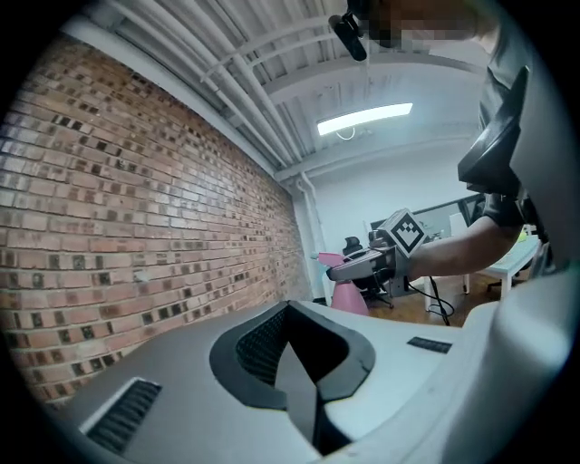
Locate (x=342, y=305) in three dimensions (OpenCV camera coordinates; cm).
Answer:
(8.4, 12.5, 20.0)

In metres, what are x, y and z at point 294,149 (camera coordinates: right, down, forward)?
(0.060, -1.149, 1.803)

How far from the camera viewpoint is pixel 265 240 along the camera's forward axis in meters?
1.455

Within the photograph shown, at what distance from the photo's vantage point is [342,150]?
1.978m

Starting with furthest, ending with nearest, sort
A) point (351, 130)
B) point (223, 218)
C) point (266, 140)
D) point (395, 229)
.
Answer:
point (351, 130)
point (266, 140)
point (223, 218)
point (395, 229)

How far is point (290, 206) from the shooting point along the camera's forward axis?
267.9 centimetres

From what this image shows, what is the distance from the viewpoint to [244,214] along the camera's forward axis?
1201 millimetres

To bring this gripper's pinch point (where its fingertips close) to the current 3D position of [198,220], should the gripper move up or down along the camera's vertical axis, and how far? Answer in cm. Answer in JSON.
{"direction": "up", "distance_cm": 10.8}

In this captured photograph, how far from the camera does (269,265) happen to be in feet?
4.576

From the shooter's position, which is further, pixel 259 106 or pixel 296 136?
pixel 296 136

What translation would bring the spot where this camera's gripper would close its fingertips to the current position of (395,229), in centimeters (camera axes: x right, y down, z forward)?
(16.9, -5.4, 8.8)

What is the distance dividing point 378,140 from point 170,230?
2833 mm

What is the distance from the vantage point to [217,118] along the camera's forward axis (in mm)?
1031

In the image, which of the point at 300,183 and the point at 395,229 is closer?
the point at 395,229

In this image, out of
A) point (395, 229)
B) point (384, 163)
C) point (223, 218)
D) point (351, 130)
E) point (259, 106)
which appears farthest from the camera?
point (384, 163)

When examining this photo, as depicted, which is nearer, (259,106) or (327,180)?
(259,106)

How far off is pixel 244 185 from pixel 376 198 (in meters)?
2.339

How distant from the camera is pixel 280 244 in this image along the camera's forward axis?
1.795 m

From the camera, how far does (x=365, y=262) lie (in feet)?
0.707

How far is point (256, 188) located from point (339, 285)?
1.507m

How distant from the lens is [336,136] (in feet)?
6.949

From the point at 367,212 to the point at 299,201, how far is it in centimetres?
138.1

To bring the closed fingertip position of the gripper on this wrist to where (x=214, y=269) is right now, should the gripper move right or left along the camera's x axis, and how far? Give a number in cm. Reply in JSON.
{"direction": "left", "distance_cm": 47.7}

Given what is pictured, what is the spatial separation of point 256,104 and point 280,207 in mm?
1414

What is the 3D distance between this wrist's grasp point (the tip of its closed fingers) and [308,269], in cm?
270.5

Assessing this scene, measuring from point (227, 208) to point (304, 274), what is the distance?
74.46 inches

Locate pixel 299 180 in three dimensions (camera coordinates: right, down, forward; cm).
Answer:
(15.3, -86.0, 231.3)
